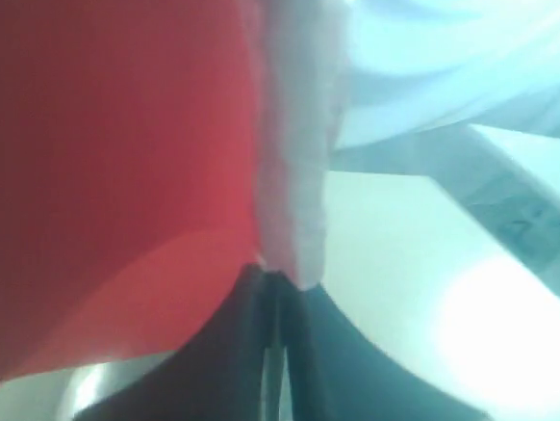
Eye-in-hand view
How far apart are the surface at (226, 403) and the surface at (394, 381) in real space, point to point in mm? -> 24 millimeters.
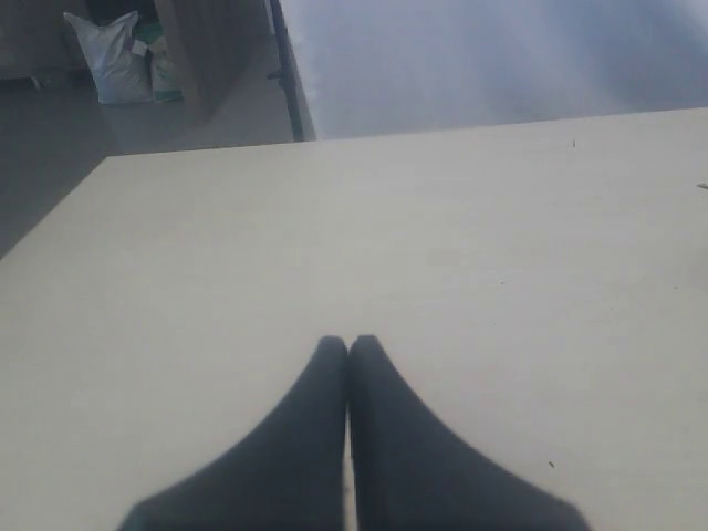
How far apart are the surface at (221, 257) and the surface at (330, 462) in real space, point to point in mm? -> 455 millimeters.
